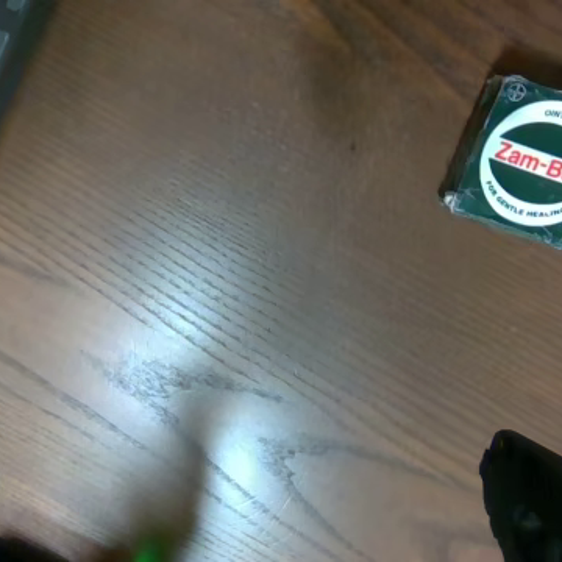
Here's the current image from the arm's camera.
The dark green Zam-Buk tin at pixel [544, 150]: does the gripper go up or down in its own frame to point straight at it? up
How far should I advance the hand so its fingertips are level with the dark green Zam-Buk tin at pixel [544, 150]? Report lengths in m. 0.159
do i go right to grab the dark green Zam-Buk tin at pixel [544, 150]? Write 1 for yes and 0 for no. 1
